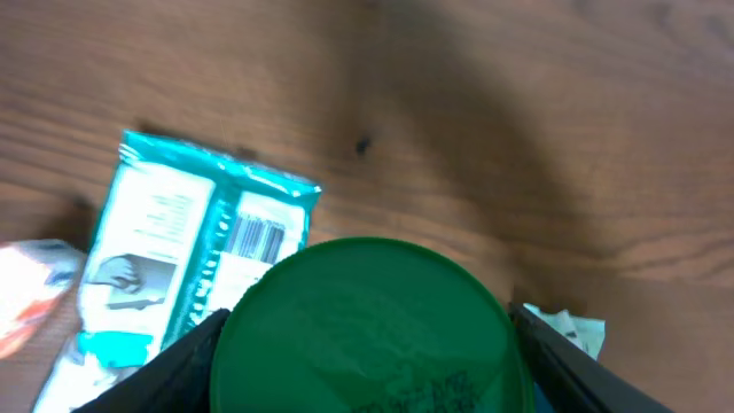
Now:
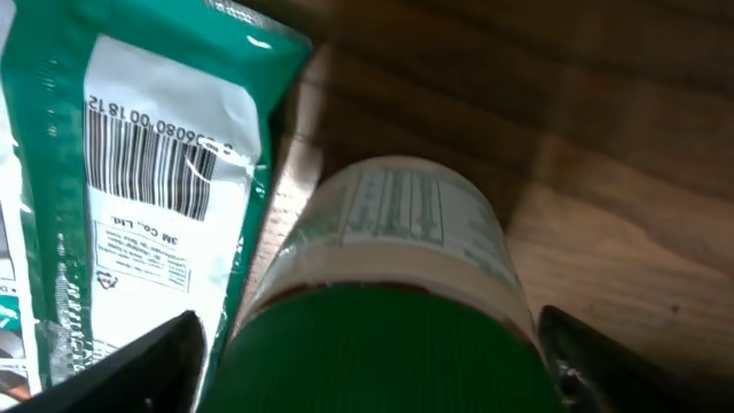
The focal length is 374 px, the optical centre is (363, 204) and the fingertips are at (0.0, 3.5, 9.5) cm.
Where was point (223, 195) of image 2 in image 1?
[285, 248]
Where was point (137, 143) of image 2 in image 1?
[254, 229]
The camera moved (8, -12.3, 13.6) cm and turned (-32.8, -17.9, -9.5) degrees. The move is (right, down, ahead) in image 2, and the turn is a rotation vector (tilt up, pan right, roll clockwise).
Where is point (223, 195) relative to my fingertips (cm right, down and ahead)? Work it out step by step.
Same point in image 1: (285, 248)
Lens distortion: small
With the camera's turn undone = (285, 248) rotated by (32.8, 17.9, 9.5) degrees = (417, 16)
Parallax in x = 417 − 223 = 194 px
Pixels from centre = 417 − 363 = 54 px
Depth = (focal length × move right − pixels from centre × move ahead) / parallax = (374 × 8 − 54 × 13.6) / 194 = (2992 − 734.4) / 194 = 2257.6 / 194 = 11.6 cm
Right of the camera = (x − centre x) × depth / focal length = (223 − 363) × 11.6 / 374 = -4.3 cm
Down from the camera = (y − centre y) × depth / focal length = (195 − 204) × 11.6 / 374 = -0.3 cm
From the fingertips = (right, down, depth) − fingertips = (-4.3, -0.3, 11.6) − (0.0, 3.5, 9.5) = (-4.3, -3.8, 2.1) cm
Is that point where the fingertips would close? no
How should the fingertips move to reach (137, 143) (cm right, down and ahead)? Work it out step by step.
Same point in image 1: (254, 229)
Lens distortion: small
With the camera's turn undone = (254, 229) rotated by (32.8, 17.9, 9.5) degrees = (386, -11)
Parallax in x = 386 − 137 = 249 px
Pixels from centre = 386 − 363 = 23 px
Depth = (focal length × move right − pixels from centre × move ahead) / parallax = (374 × 8 − 23 × 13.6) / 249 = (2992 − 312.8) / 249 = 2679.2 / 249 = 10.8 cm
Right of the camera = (x − centre x) × depth / focal length = (137 − 363) × 10.8 / 374 = -6.5 cm
Down from the camera = (y − centre y) × depth / focal length = (143 − 204) × 10.8 / 374 = -1.8 cm
From the fingertips = (right, down, depth) − fingertips = (-6.5, -1.8, 10.8) − (0.0, 3.5, 9.5) = (-6.5, -5.3, 1.3) cm
Is that point where the fingertips would close? no
